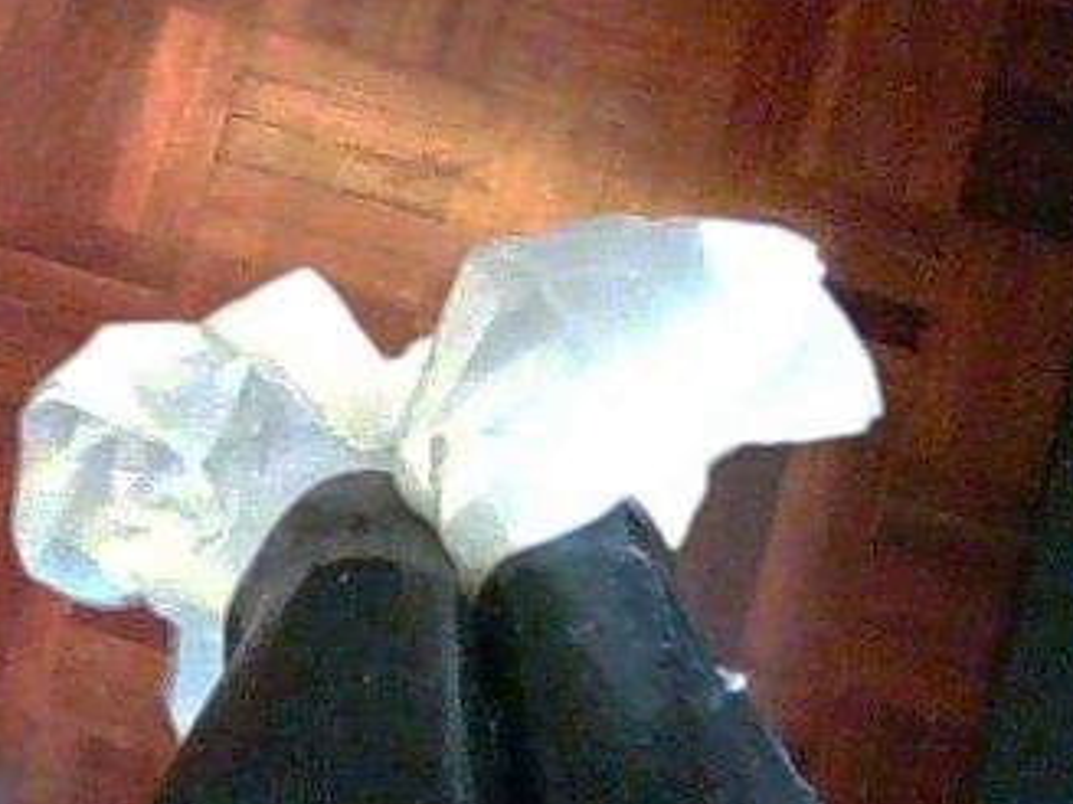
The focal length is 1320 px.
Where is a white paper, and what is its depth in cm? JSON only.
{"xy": [603, 357], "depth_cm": 8.3}
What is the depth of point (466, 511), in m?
0.08
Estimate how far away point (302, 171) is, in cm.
70.1
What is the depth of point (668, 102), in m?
0.70
